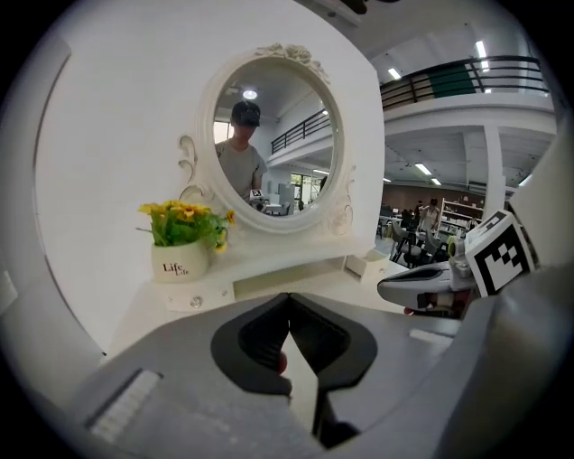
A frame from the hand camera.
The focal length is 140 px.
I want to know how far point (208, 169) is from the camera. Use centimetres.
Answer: 29.5
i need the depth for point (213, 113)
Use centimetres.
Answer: 25.6
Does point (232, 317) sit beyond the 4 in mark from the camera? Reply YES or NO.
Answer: NO
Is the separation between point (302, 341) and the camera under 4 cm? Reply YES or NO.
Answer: NO
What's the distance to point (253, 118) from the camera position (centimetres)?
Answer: 33.3
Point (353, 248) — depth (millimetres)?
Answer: 478
